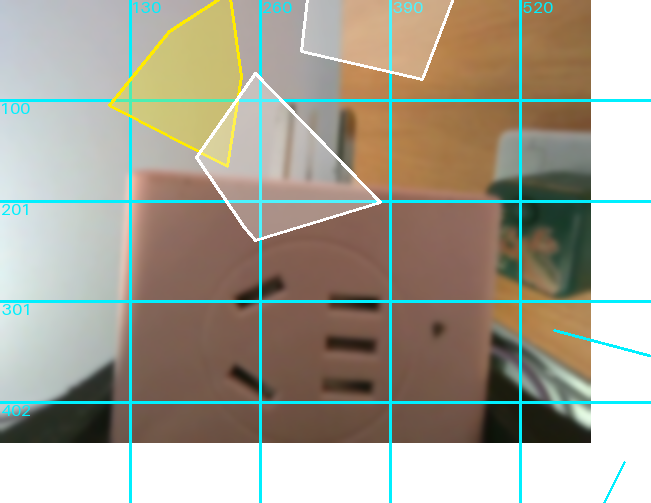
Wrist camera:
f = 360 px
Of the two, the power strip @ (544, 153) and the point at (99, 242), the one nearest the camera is the power strip @ (544, 153).
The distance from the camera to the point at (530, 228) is 19.1 cm.
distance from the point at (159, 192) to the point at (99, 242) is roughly 54.8 cm
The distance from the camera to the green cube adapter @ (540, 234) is 18.6 cm.
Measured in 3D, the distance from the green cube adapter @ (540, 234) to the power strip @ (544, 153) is 8.0 cm.
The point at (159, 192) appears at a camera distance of 6.3 cm.
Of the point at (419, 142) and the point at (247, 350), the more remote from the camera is the point at (419, 142).
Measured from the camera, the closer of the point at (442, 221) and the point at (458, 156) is the point at (442, 221).
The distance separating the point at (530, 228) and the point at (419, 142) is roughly 21.8 cm.
